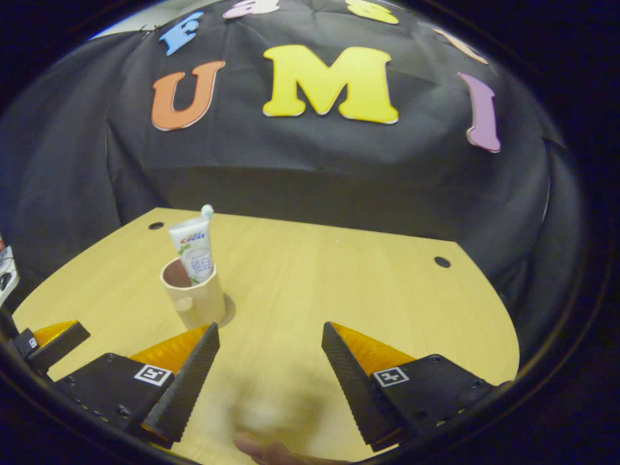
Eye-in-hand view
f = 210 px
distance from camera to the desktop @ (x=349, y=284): 15.2 inches.
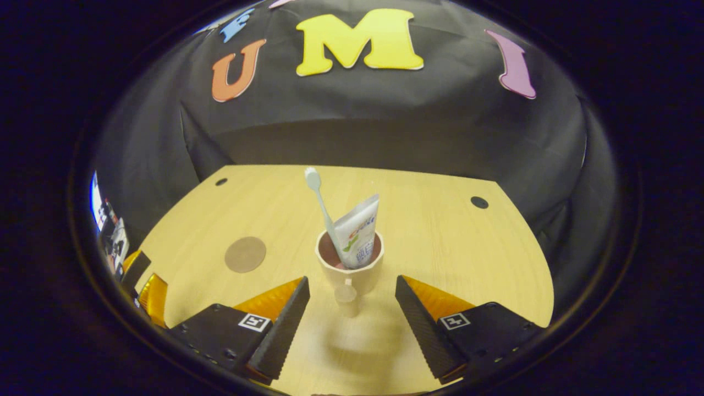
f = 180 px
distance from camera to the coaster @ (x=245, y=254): 11.1 inches.
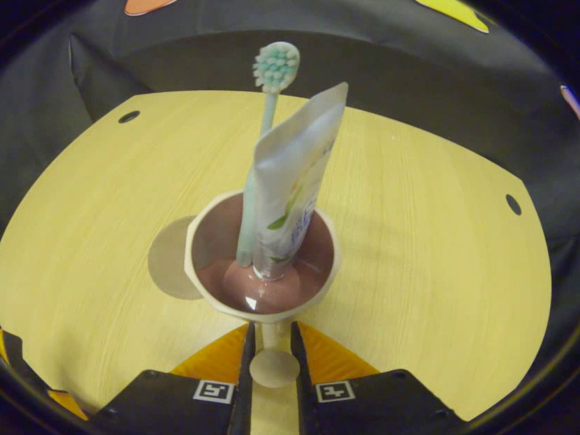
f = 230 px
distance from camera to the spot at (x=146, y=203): 9.3 inches.
